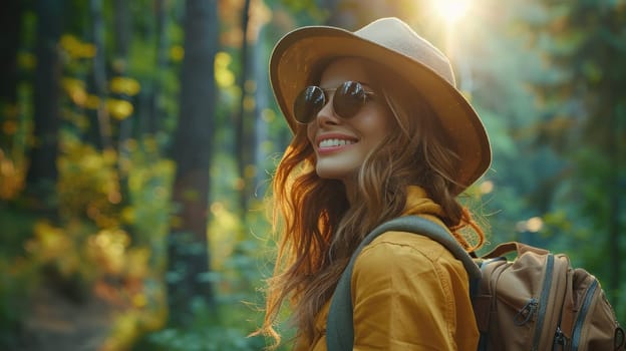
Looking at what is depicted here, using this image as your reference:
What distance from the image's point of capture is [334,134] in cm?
233

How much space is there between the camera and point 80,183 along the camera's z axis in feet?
46.6

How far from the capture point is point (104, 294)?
42.1 ft

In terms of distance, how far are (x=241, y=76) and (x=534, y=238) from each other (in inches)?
446

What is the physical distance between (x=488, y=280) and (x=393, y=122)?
0.65 metres

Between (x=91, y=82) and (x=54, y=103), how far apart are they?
214 inches

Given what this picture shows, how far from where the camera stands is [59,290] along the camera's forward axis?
11.5 m

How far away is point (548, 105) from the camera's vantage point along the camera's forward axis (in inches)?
507

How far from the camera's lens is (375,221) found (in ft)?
7.10

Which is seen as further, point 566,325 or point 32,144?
point 32,144

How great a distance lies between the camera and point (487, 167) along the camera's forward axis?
7.85 ft

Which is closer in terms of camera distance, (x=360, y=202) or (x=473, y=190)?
(x=360, y=202)

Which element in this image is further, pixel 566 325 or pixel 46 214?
pixel 46 214

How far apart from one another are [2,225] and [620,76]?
10.8 m

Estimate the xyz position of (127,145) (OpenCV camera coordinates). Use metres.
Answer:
(-6.18, -0.99, 20.98)

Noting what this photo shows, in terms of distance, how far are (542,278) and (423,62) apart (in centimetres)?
84

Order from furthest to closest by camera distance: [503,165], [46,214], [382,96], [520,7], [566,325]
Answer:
[503,165], [520,7], [46,214], [382,96], [566,325]

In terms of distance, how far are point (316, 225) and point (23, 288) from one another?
8408 mm

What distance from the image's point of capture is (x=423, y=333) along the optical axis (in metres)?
1.70

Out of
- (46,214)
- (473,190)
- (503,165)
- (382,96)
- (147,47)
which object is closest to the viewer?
(382,96)

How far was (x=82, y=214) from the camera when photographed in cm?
1365

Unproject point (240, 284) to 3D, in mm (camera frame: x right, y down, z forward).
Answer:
(-929, 1390, 8031)

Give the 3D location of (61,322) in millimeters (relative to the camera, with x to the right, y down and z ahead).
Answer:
(-4159, 2432, 10406)
